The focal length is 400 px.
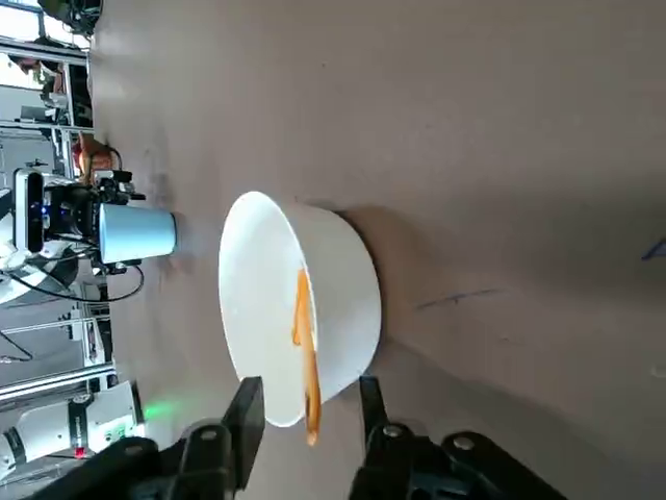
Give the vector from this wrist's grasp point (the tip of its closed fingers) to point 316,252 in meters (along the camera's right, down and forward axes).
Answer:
(0.001, -0.054, 0.012)

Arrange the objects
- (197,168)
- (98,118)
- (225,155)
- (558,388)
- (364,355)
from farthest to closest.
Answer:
(98,118) → (197,168) → (225,155) → (364,355) → (558,388)

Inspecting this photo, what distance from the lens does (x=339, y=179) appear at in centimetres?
21.7

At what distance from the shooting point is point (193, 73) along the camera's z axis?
0.416 meters

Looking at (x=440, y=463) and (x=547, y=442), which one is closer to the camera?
(x=440, y=463)

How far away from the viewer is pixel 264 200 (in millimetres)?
201

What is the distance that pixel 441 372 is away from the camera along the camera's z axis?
168 mm

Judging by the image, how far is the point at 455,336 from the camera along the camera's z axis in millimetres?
161

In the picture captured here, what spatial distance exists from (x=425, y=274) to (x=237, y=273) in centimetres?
12.7

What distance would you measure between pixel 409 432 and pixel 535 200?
0.082 metres

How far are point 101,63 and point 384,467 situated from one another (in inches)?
49.17

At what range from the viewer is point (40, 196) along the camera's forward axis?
1.746ft

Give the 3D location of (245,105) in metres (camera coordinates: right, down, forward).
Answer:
(-0.069, -0.114, 0.313)

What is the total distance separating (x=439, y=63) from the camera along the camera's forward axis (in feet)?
0.511

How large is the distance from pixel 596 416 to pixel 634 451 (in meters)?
0.011

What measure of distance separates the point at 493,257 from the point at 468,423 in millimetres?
68

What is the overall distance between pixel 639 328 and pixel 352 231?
119mm

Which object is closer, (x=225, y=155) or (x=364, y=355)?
(x=364, y=355)

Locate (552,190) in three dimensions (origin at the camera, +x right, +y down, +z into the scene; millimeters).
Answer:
(68, -19, 125)

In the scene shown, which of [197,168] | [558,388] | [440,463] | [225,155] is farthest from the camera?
[197,168]

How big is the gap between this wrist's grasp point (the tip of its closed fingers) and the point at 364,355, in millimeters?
41

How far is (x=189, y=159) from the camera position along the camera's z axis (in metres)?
0.452

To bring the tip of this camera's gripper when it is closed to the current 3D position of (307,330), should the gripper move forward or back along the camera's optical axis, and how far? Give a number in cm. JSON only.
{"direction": "forward", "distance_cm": 2.2}

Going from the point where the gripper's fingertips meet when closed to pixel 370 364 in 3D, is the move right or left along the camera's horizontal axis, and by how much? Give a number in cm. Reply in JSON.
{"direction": "right", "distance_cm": 2.7}

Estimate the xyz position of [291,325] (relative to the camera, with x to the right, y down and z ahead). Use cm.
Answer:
(-2.6, 4.5, 24.5)

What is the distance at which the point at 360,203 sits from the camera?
0.204 meters
